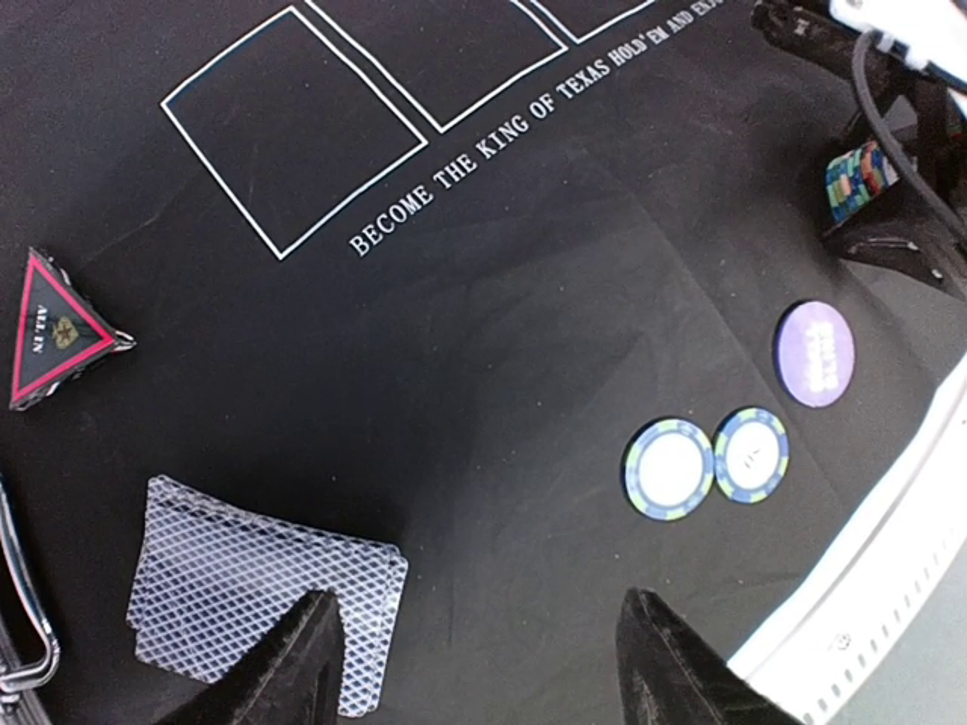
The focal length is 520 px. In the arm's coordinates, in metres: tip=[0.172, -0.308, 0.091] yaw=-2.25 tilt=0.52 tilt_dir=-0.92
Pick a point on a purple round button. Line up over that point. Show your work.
Purple round button: pixel (813, 340)
Where the gripper would land: (450, 516)
Error right in the image ~ 0.160 m
Error up in the image ~ 0.064 m
Image right, in the arm's axes = (cos(yaw), sin(yaw)) = (cos(-2.25), sin(-2.25)) = (-0.628, -0.778)
Image up, in the arm's axes = (-sin(yaw), cos(yaw)) = (0.778, -0.628)
Move = error right * image right + error up * image up = 0.160 * (-0.628, -0.778) + 0.064 * (0.778, -0.628) = (-0.051, -0.165) m
Goal = tip + move = (0.172, -0.308) + (-0.051, -0.165) = (0.121, -0.473) m
Length of the move = sqrt((-0.051)**2 + (-0.165)**2) = 0.173 m
Lined up already (within 0.02 m)? 0.173 >= 0.02, so no
